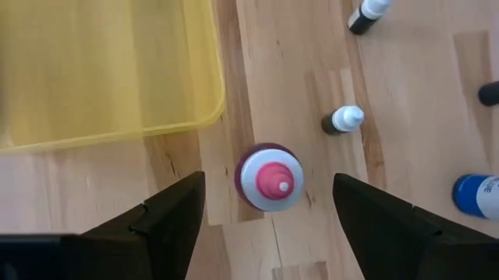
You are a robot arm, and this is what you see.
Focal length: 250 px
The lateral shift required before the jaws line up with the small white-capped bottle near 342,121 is 2.0 in right.
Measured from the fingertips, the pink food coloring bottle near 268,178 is 0.4 in away.
